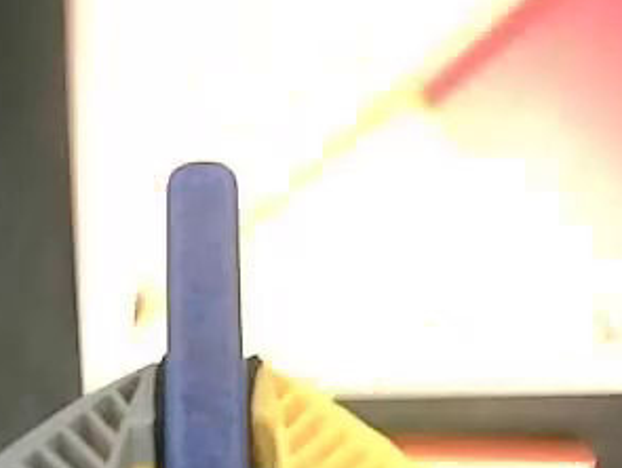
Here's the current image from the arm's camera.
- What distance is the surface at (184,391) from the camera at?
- Around 12.1cm.
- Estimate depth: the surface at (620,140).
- Roughly 19.7cm.
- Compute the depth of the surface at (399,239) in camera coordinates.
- 20.3cm.
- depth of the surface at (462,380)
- Roughly 21.7cm from the viewpoint.
